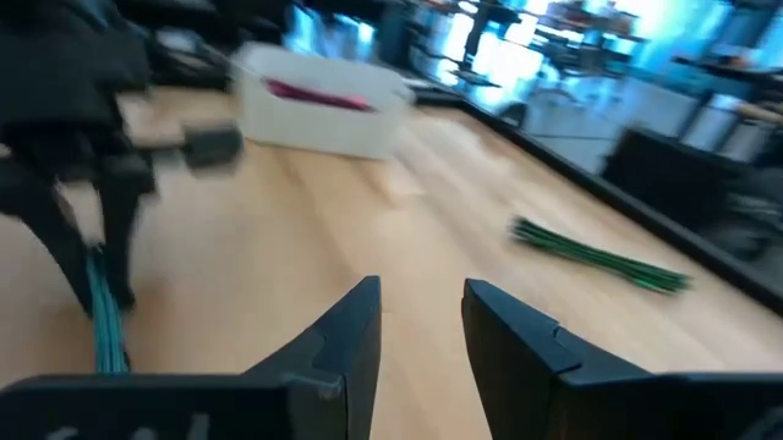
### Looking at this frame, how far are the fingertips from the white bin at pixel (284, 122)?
Estimated at 37.8 centimetres.

